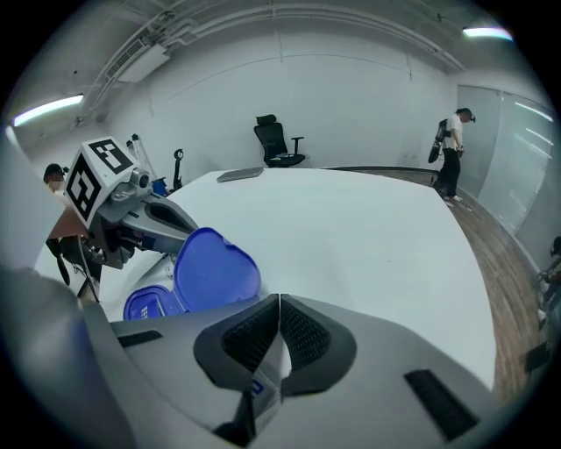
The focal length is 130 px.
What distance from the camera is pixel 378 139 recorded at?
1.955m

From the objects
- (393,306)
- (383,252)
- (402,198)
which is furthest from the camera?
(402,198)

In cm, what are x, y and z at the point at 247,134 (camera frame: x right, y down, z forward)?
(-60.2, -167.9, 203.1)

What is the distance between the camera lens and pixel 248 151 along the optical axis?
2.231 m

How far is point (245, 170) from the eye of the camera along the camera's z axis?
1.500ft

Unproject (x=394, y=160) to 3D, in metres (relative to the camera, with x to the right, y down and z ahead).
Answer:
(2.502, -1.485, 2.176)

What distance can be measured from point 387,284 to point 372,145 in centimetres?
308.3

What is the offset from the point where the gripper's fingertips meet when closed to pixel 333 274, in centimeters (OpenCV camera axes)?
(6.9, 0.1, 3.9)

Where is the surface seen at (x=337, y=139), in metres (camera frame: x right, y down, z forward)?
(1.031, -1.636, 2.061)

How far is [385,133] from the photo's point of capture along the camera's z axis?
1.847m

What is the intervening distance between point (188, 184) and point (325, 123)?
2440 mm

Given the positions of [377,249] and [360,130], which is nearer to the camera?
[377,249]

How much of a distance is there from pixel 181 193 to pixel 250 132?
86.41 inches

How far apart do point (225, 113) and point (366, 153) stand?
2759 millimetres

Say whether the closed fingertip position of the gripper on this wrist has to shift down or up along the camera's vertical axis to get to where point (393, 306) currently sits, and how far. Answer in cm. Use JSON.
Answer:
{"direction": "down", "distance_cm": 3.0}

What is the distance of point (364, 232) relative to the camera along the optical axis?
18.3 centimetres

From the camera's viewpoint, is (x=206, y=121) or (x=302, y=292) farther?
(x=206, y=121)

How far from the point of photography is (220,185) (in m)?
0.423

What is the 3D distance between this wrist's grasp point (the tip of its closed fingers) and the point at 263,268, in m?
0.062

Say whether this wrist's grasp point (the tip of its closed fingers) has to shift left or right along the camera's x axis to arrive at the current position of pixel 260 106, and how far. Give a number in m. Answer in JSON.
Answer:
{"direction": "left", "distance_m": 0.335}

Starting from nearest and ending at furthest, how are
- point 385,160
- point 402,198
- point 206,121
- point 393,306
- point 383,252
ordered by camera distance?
point 393,306 < point 383,252 < point 402,198 < point 206,121 < point 385,160

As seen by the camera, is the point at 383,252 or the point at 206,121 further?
the point at 206,121

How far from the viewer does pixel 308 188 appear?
12.07 inches

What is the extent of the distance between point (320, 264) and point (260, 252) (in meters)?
0.084

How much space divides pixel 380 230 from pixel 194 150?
10.340 ft

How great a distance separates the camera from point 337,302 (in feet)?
0.396

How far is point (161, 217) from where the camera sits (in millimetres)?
162
